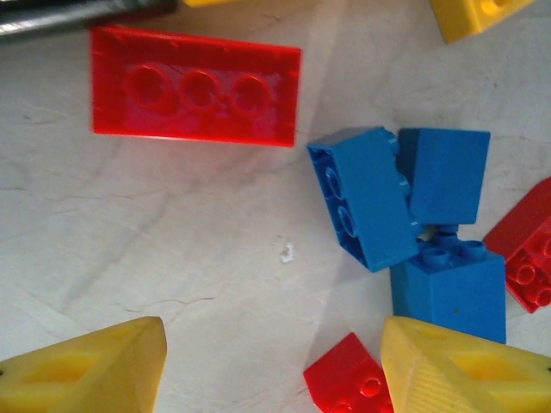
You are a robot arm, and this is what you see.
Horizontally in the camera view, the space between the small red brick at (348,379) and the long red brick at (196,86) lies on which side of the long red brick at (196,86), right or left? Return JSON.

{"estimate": "right"}

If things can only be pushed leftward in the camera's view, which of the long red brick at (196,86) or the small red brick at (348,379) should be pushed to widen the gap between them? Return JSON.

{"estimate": "the long red brick"}

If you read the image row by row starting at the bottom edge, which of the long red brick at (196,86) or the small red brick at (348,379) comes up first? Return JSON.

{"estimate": "the small red brick"}

